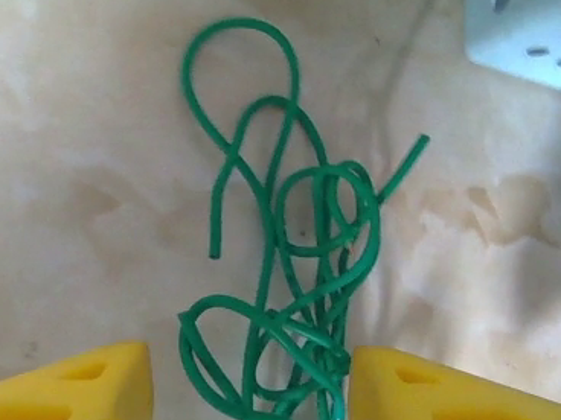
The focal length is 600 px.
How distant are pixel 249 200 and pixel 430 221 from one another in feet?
0.216

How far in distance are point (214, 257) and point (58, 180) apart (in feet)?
0.155

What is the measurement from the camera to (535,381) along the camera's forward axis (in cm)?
21.6

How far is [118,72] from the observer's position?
0.541 ft

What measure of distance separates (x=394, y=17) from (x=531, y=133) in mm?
71

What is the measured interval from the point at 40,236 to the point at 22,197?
11 millimetres

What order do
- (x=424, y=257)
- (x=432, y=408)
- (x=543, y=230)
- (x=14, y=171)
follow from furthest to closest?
(x=543, y=230) → (x=424, y=257) → (x=14, y=171) → (x=432, y=408)

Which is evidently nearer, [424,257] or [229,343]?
[229,343]

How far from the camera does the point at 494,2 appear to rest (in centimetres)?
20.5

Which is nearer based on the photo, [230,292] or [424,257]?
[230,292]

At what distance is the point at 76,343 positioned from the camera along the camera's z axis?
0.152m

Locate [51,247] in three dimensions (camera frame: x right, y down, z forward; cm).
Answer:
(-5.9, 1.0, 15.2)

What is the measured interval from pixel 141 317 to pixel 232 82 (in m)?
0.073

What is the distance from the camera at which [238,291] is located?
0.173 meters

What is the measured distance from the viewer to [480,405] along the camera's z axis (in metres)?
0.075

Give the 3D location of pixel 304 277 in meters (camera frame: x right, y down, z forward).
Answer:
(0.007, 0.020, 0.182)

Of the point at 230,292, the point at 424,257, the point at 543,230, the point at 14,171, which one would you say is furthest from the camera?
the point at 543,230

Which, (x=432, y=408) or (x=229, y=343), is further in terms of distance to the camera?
(x=229, y=343)

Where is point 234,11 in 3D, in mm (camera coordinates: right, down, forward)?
(-15, -62, 183)

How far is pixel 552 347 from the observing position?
22.2 cm

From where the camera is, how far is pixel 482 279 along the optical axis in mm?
212

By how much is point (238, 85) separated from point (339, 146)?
3.8cm

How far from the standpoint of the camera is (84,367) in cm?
8.2
